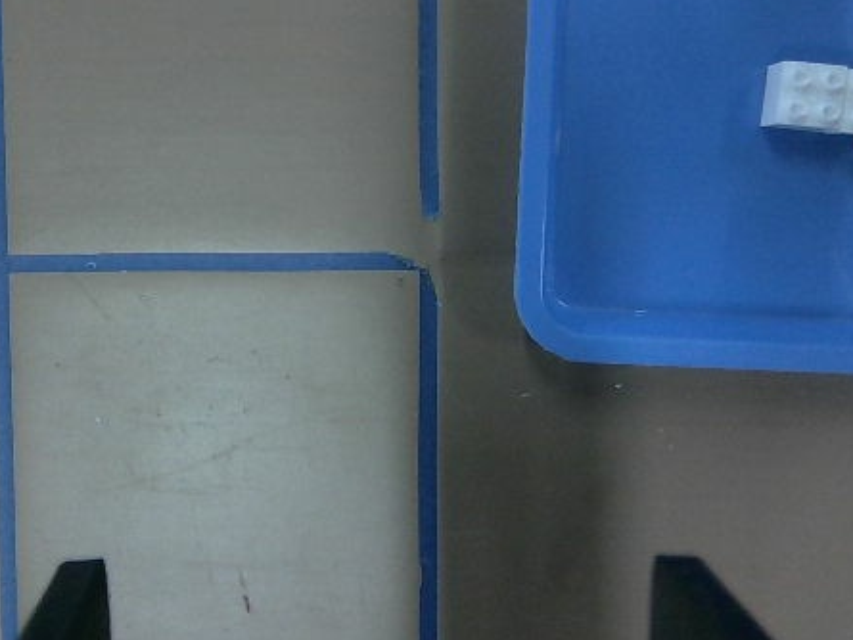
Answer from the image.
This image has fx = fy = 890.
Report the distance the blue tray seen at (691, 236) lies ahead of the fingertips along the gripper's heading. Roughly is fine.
13 in
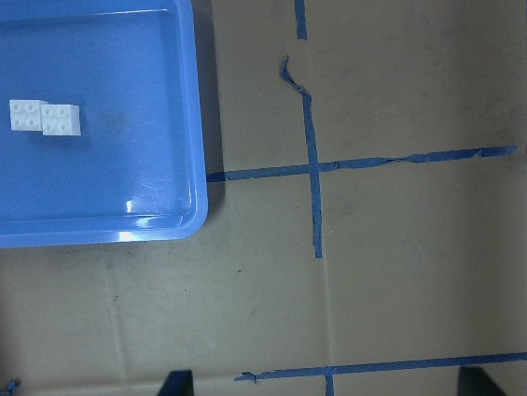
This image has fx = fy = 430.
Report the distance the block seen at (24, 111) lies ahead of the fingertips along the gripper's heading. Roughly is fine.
12 in
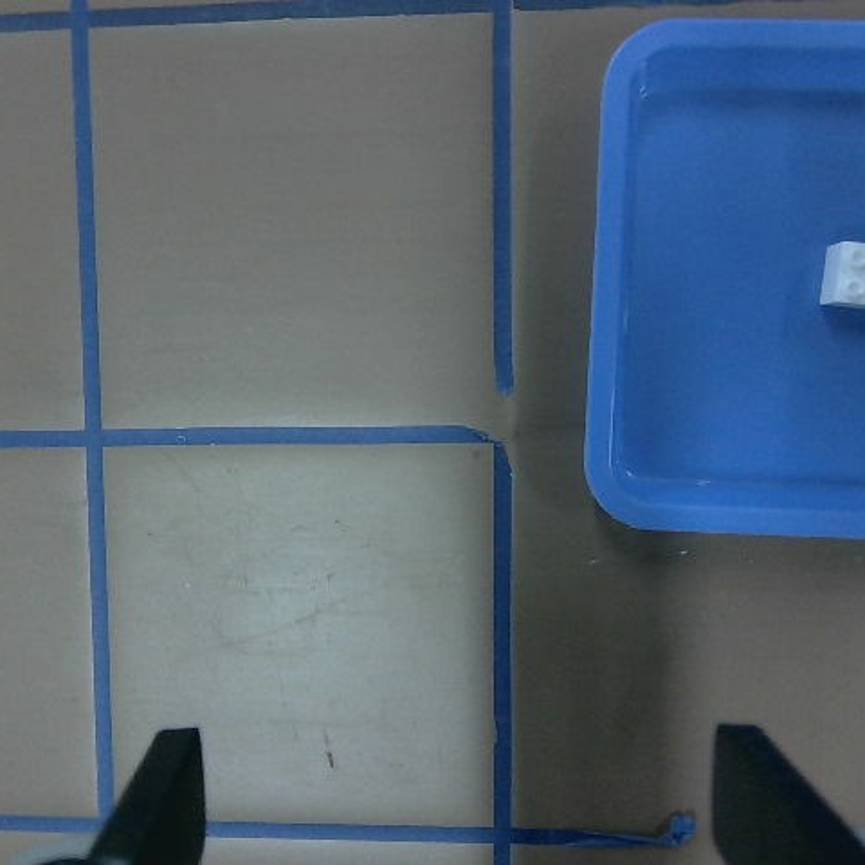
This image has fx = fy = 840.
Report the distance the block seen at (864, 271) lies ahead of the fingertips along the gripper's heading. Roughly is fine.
12 in
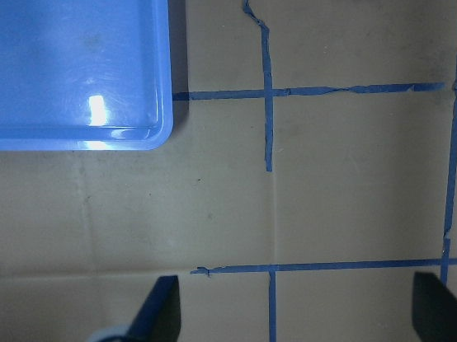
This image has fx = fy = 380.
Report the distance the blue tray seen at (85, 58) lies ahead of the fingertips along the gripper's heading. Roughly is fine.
13 in
